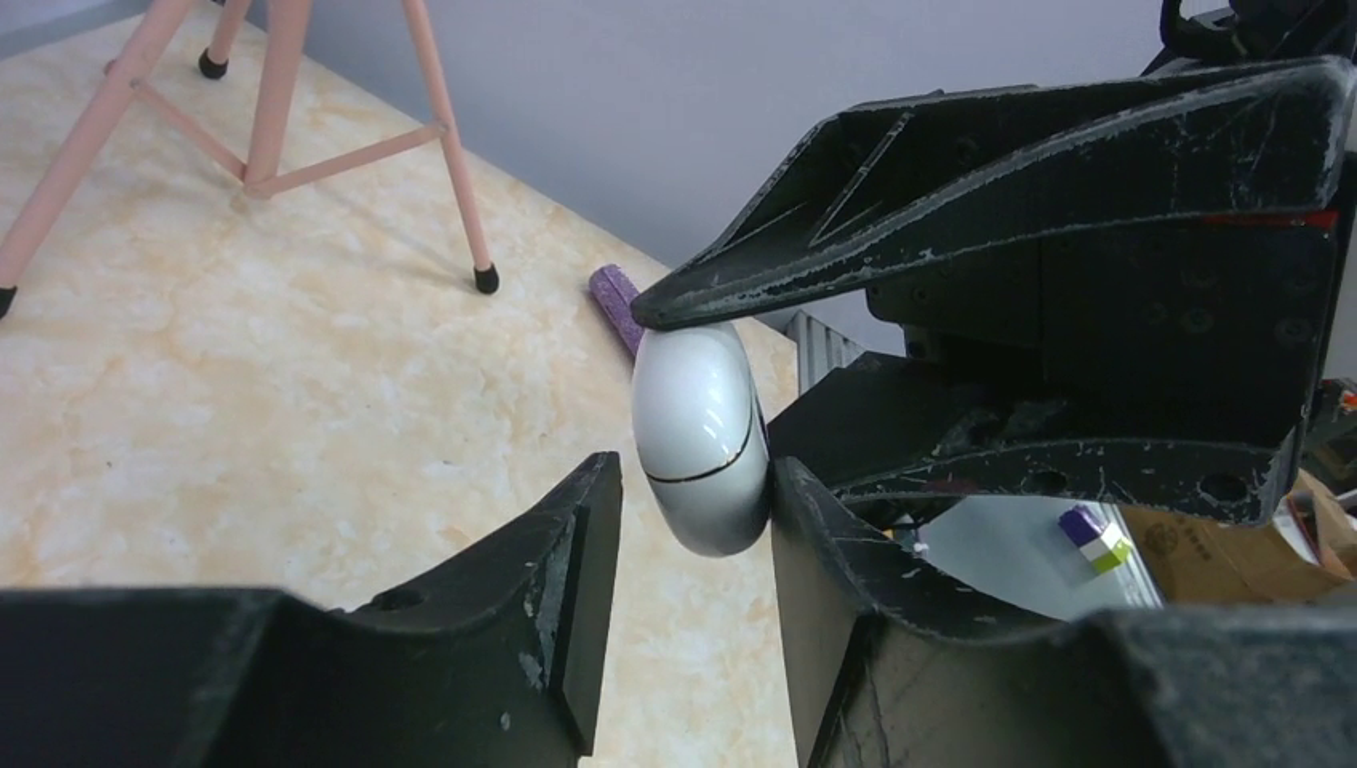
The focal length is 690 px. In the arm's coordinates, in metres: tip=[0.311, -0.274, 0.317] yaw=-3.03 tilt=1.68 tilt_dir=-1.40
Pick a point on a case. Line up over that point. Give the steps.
Case: at (700, 436)
Where the gripper would land: (689, 473)
Offset right in the picture ≈ -0.009 m
Offset up in the picture ≈ -0.011 m (measured in the arm's xy plane; from this camera angle, the point appears above the landing spot)
Picture right, in the arm's axes = (cos(yaw), sin(yaw)) = (cos(-3.03), sin(-3.03)) = (-0.994, -0.111)
Picture up, in the arm's axes = (-sin(yaw), cos(yaw)) = (0.111, -0.994)
Move = offset right · picture right + offset up · picture up = -0.009 · (-0.994, -0.111) + (-0.011) · (0.111, -0.994) = (0.008, 0.012) m
Target = tip + move = (0.311, -0.274) + (0.008, 0.012) = (0.319, -0.262) m
Length of the move = √(0.008² + 0.012²) = 0.014 m
Lined up already (within 0.02 m)? 0.014 < 0.02, so yes
